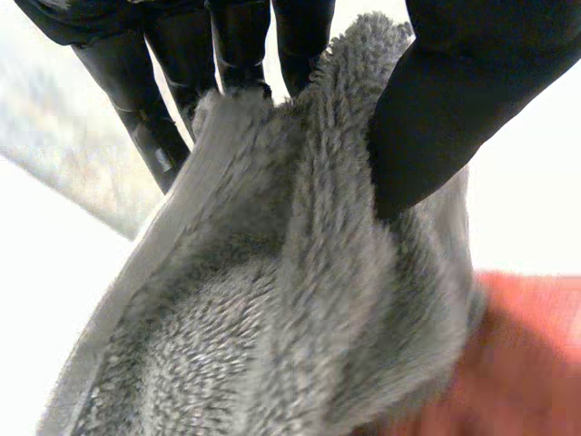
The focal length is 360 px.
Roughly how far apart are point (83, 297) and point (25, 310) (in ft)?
0.19

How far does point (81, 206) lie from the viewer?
20.37 inches

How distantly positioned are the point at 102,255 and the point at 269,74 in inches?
13.44

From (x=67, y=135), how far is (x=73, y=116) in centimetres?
2.8

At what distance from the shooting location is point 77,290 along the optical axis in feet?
1.27

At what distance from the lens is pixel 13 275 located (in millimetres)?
351

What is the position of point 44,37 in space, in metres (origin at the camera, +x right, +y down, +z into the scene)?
(-0.319, -0.236, 0.455)

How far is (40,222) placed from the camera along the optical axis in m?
0.43

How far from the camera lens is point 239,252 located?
0.313ft

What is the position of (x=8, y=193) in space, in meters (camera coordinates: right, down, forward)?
(-0.348, -0.035, 0.435)

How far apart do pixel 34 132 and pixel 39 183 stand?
0.07 meters

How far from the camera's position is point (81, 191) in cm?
51.4

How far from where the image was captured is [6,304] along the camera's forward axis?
32.5cm

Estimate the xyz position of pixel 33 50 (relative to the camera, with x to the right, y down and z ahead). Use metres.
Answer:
(-0.332, -0.220, 0.454)

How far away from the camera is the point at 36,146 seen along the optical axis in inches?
19.15

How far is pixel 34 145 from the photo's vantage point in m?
0.49

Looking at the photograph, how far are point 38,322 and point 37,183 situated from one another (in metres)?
0.24

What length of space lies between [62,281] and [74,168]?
0.20 m
